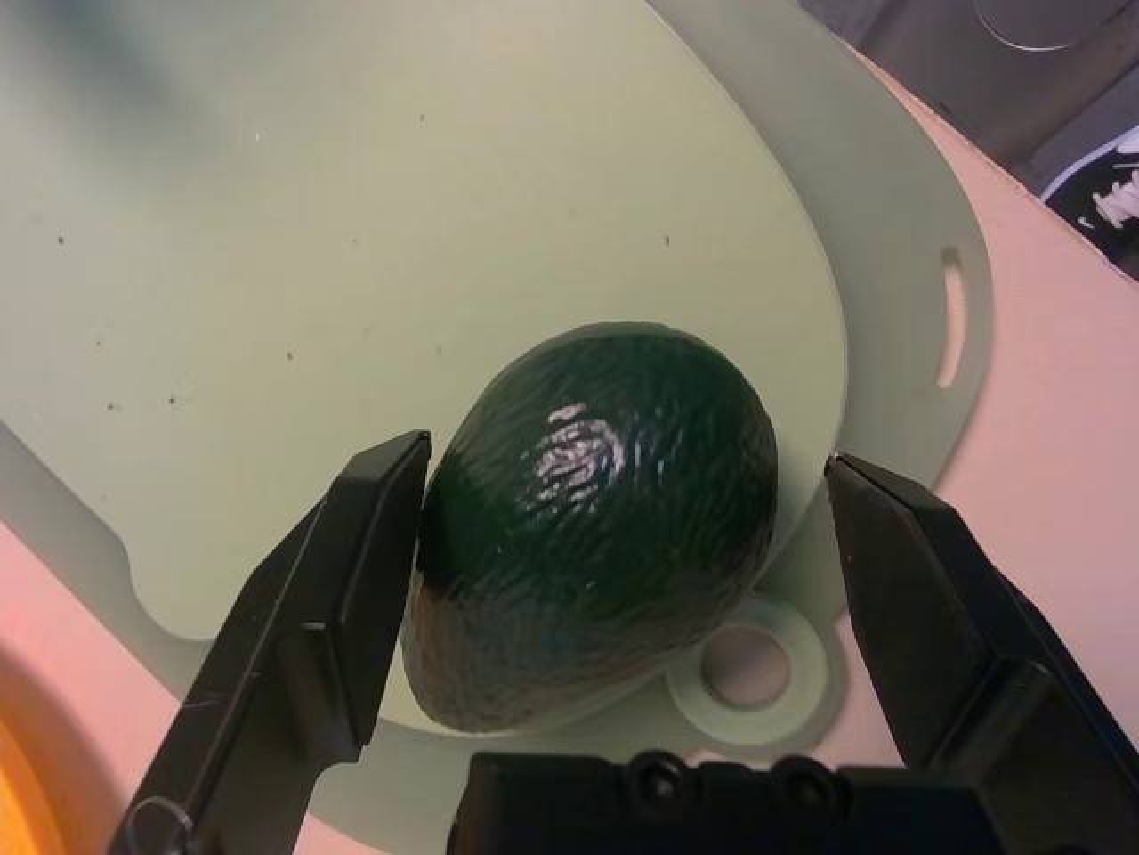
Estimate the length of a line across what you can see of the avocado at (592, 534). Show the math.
Real size ≈ 5.3 cm
Opposite edges: (425, 506), (765, 563)
Apparent size = sqrt((765 - 425)^2 + (563 - 506)^2) = 345 px
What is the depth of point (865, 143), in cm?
14.4
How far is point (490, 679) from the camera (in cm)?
10.9
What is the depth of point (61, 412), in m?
0.19
